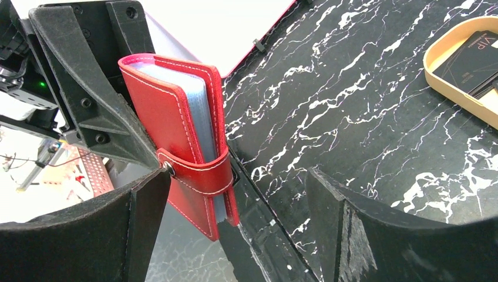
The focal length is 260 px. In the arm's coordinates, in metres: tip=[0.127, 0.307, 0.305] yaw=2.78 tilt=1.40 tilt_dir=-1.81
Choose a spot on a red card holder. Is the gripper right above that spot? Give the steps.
Red card holder: at (202, 179)
Spot straight below the gripper: (236, 173)
Offset right in the picture ≈ -0.004 m
Offset up in the picture ≈ -0.010 m
Picture right, in the arm's axes = (cos(yaw), sin(yaw)) = (cos(2.78), sin(2.78)) = (-0.935, 0.354)
Picture up, in the arm's axes = (-sin(yaw), cos(yaw)) = (-0.354, -0.935)
Move = offset right × picture right + offset up × picture up = -0.004 × (-0.935, 0.354) + (-0.010) × (-0.354, -0.935) = (0.007, 0.008) m
Target = tip + move = (0.127, 0.307) + (0.007, 0.008) = (0.134, 0.315) m
Distance to move = √(0.007² + 0.008²) = 0.011 m
Lined up (within 0.02 m)? 0.011 < 0.02, so yes
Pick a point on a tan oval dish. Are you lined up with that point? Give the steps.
Tan oval dish: at (483, 107)
Spot straight below the gripper: (236, 173)
Offset right in the picture ≈ 0.177 m
Offset up in the picture ≈ 0.122 m
Picture right, in the arm's axes = (cos(yaw), sin(yaw)) = (cos(2.78), sin(2.78)) = (-0.935, 0.354)
Picture up, in the arm's axes = (-sin(yaw), cos(yaw)) = (-0.354, -0.935)
Move = offset right × picture right + offset up × picture up = 0.177 × (-0.935, 0.354) + 0.122 × (-0.354, -0.935) = (-0.209, -0.051) m
Target = tip + move = (0.127, 0.307) + (-0.209, -0.051) = (-0.082, 0.256) m
Distance to move = √((-0.209)² + (-0.051)²) = 0.215 m
Lined up (within 0.02 m)? 0.215 ≥ 0.02, so no
